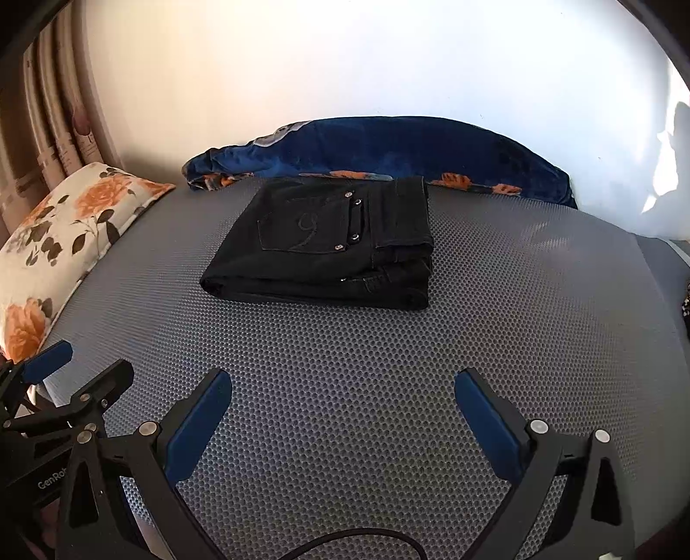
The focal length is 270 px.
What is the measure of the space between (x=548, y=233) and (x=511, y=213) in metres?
0.072

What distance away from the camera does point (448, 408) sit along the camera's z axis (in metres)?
0.185

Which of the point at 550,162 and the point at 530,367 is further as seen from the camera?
the point at 550,162

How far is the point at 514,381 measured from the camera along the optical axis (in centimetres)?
19.2

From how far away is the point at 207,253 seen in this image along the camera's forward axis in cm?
36.2

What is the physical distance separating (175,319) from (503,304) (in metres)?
0.382

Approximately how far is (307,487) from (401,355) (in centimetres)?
13.6

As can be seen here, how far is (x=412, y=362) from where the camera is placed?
21.9 cm

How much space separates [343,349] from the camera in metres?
0.233

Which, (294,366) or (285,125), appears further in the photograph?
(285,125)

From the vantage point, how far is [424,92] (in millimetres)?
384

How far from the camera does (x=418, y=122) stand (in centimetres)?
38.9

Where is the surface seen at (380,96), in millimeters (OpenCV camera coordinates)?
(67, -347, 413)

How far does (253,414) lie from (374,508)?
125mm

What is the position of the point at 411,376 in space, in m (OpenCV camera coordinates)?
(0.056, 0.081, 0.208)

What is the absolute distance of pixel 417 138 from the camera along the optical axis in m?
0.388

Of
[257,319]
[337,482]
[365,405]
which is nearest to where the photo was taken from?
[337,482]

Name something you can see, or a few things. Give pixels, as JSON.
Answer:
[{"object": "black cable", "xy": [358, 532]}]
